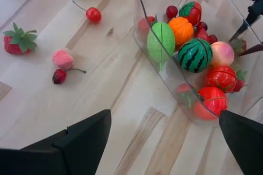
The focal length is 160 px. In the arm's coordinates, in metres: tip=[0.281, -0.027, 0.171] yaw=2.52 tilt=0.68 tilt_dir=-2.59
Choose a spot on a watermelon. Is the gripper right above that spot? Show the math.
Watermelon: pixel (194, 55)
Spot straight below the gripper: (128, 127)
Gap right in the image ≈ 0.097 m
Gap up in the image ≈ 0.116 m
Image right, in the arm's axes = (cos(yaw), sin(yaw)) = (cos(2.52), sin(2.52)) = (-0.813, 0.582)
Image up, in the arm's axes = (-sin(yaw), cos(yaw)) = (-0.582, -0.813)
Move = gap right · image right + gap up · image up = 0.097 · (-0.813, 0.582) + 0.116 · (-0.582, -0.813) = (-0.146, -0.038) m
Goal = tip + move = (0.281, -0.027) + (-0.146, -0.038) = (0.135, -0.065) m
Distance to move = √((-0.146)² + (-0.038)²) = 0.151 m
Lined up (within 0.02 m)? 0.151 ≥ 0.02, so no
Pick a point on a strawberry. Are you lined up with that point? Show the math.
Strawberry: pixel (17, 40)
Spot straight below the gripper: (128, 127)
Gap right in the image ≈ -0.168 m
Gap up in the image ≈ 0.118 m
Image right, in the arm's axes = (cos(yaw), sin(yaw)) = (cos(2.52), sin(2.52)) = (-0.813, 0.582)
Image up, in the arm's axes = (-sin(yaw), cos(yaw)) = (-0.582, -0.813)
Move = gap right · image right + gap up · image up = -0.168 · (-0.813, 0.582) + 0.118 · (-0.582, -0.813) = (0.068, -0.194) m
Goal = tip + move = (0.281, -0.027) + (0.068, -0.194) = (0.349, -0.221) m
Distance to move = √(0.068² + (-0.194)²) = 0.206 m
Lined up (within 0.02 m)? 0.206 ≥ 0.02, so no
